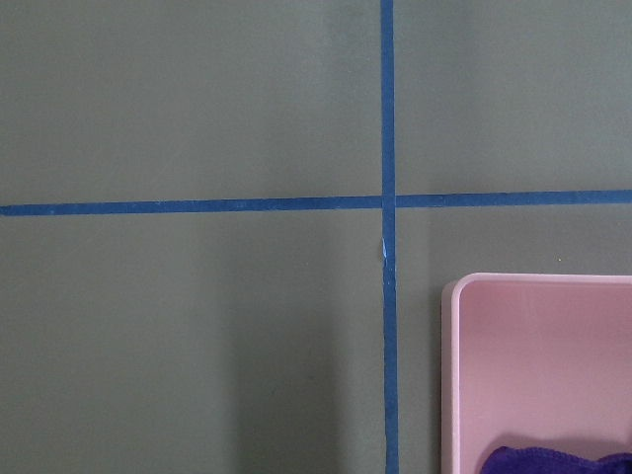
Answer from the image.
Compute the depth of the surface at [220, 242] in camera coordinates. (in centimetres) 38 cm.
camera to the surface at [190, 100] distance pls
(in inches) 15 in.
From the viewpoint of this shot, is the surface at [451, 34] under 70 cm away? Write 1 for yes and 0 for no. 1
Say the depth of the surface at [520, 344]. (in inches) 14 in.
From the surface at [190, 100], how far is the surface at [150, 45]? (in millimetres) 61 mm.
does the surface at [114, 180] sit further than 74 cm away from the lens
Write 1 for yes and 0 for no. 0
